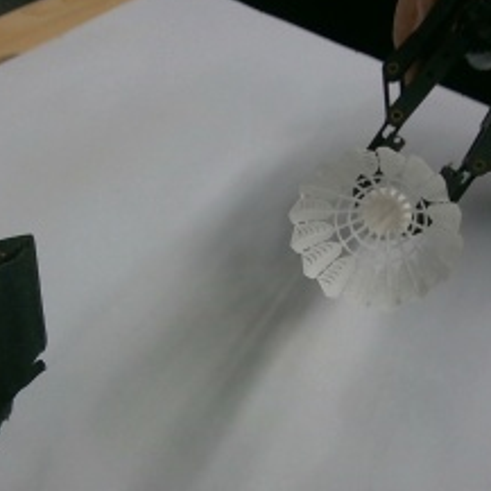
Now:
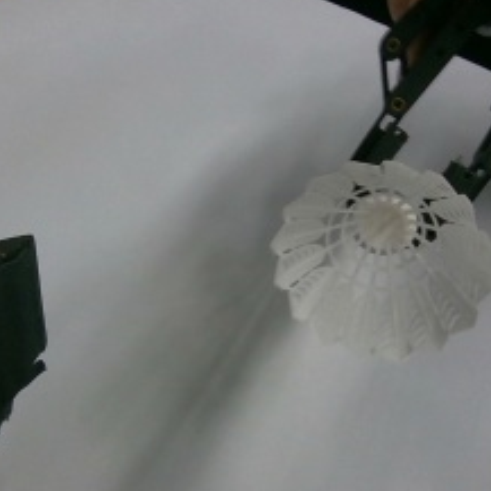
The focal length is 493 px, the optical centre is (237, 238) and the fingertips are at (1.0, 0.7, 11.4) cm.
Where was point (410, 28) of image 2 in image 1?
[407, 55]
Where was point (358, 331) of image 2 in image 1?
[358, 291]
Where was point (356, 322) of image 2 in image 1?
[356, 284]
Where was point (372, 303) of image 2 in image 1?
[371, 272]
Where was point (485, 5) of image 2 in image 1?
[466, 37]
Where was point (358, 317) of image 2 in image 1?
[358, 281]
